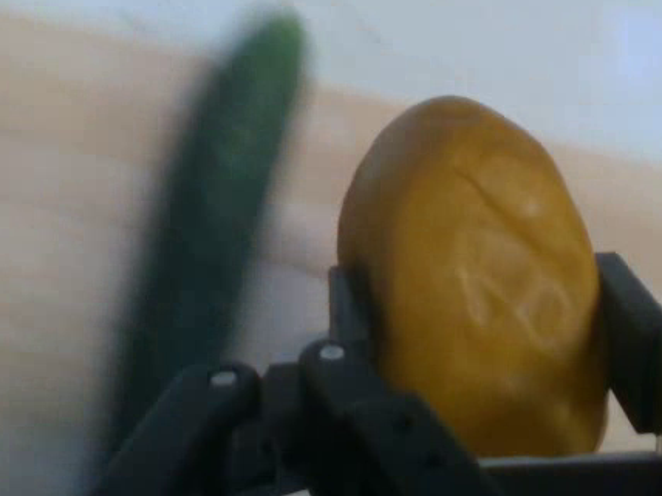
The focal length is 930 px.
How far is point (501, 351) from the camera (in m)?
0.156
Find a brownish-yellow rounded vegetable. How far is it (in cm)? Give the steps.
Position in the image: (463, 238)
Edge pixels: (377, 324), (590, 246)
Size in pixels = √((590 - 377)² + (324 - 246)²) = 227 px
Actual size ≈ 4.2 cm
Distance = focal length · actual size / size in pixels = 930 · 4.2 / 227 = 17.2 cm
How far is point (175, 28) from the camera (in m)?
0.355
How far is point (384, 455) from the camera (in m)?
0.104
